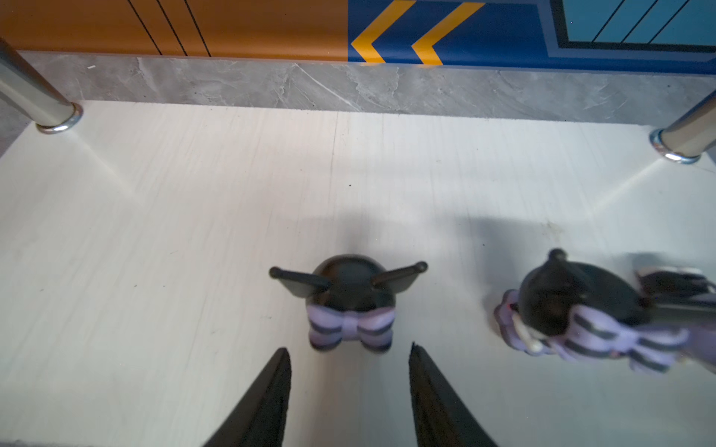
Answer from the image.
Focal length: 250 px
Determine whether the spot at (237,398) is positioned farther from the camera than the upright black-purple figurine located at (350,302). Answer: yes
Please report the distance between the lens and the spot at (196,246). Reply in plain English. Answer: It's 14.7 cm away.
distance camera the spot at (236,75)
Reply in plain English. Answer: Somewhere near 31.8 cm.
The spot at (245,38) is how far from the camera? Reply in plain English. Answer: I'd estimate 34.6 cm.
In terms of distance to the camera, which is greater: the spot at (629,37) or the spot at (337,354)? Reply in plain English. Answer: The spot at (629,37), by depth.
